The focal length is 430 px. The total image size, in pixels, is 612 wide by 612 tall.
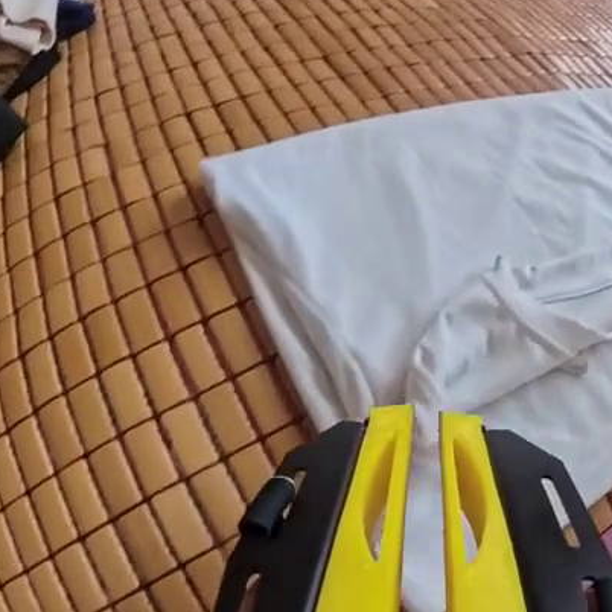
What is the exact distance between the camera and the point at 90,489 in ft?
0.79

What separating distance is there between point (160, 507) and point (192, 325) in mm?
116

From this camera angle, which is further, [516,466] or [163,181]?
[163,181]

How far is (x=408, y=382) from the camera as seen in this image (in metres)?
0.25

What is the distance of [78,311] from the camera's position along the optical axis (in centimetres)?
29.7

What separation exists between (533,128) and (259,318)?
32.3cm

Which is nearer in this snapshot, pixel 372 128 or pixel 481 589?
pixel 481 589

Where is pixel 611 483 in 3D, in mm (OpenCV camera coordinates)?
(204, 115, 220)

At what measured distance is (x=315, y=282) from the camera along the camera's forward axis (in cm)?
28.9

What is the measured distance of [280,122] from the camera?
37.9cm

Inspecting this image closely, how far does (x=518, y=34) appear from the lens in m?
0.49

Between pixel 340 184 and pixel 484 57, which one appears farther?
pixel 484 57

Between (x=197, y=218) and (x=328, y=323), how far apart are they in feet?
0.46

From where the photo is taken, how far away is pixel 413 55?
44.1 centimetres

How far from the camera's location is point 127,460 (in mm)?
249

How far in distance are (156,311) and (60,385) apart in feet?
0.27

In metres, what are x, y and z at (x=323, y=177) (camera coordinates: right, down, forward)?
(0.010, -0.100, 0.335)

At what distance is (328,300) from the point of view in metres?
0.28

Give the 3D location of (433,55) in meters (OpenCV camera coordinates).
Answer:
(0.122, -0.291, 0.443)

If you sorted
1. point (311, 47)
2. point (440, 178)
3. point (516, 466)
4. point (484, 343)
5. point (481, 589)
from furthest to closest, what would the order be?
point (311, 47)
point (440, 178)
point (484, 343)
point (516, 466)
point (481, 589)

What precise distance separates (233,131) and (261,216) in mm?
126

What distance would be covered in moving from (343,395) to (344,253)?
0.11m

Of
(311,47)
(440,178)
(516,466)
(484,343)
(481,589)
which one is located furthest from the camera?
(311,47)
